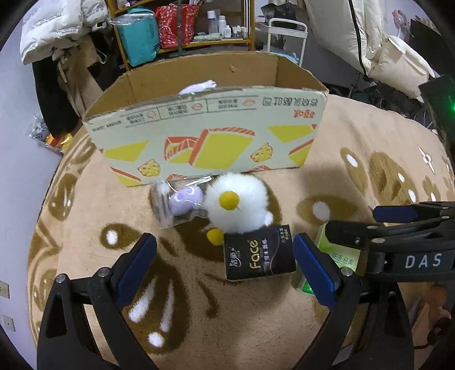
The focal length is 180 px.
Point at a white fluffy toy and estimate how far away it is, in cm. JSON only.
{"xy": [236, 205], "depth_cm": 13.8}
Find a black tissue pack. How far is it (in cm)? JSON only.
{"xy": [258, 253], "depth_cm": 14.6}
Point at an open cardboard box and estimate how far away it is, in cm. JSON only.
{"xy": [205, 137], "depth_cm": 15.9}
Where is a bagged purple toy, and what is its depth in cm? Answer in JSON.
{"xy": [184, 201], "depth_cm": 18.8}
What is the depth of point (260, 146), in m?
0.178
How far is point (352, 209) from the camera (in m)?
0.187
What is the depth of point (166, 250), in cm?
16.9
